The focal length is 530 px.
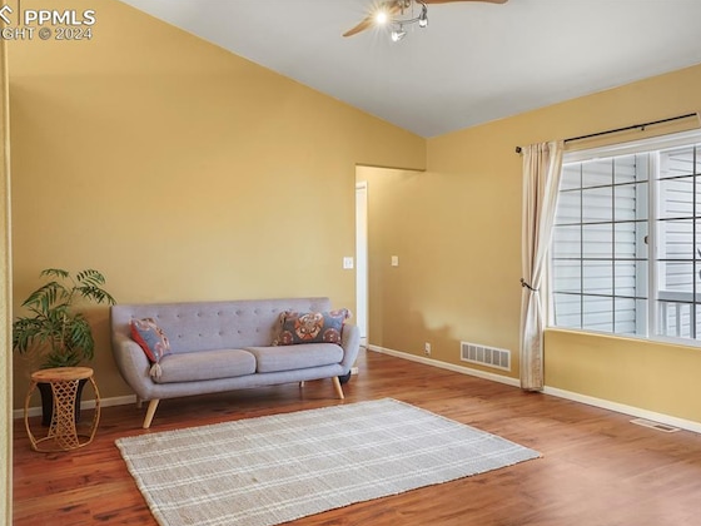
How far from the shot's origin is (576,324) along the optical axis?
15.9 ft

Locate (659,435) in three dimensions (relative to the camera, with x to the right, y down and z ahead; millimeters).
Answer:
(2160, 1206, 3777)

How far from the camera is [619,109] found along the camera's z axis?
14.3 feet

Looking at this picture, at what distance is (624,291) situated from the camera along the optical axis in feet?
14.7

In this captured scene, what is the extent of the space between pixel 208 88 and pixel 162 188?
105cm

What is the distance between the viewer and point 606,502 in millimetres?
2727

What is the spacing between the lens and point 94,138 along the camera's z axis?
4.46 meters

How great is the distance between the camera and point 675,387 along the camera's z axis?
3.99 m

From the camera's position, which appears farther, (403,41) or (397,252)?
(397,252)

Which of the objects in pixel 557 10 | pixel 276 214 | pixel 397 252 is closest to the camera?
pixel 557 10

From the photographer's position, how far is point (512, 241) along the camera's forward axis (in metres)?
5.25

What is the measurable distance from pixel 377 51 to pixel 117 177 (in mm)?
2489

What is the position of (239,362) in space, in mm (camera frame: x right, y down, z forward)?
(-875, 786, 4185)

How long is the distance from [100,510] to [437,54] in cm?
400

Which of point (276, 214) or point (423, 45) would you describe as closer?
point (423, 45)

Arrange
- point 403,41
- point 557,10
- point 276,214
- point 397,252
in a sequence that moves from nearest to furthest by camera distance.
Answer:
point 557,10 < point 403,41 < point 276,214 < point 397,252

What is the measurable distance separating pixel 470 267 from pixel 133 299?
337 centimetres

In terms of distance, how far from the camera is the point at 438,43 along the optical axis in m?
4.29

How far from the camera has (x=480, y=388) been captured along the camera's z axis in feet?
16.7

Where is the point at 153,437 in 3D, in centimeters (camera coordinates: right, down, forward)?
(-136, 121, 365)

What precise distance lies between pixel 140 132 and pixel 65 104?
610 millimetres

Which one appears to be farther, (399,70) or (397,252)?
(397,252)

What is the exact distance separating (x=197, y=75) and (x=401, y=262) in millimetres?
3250
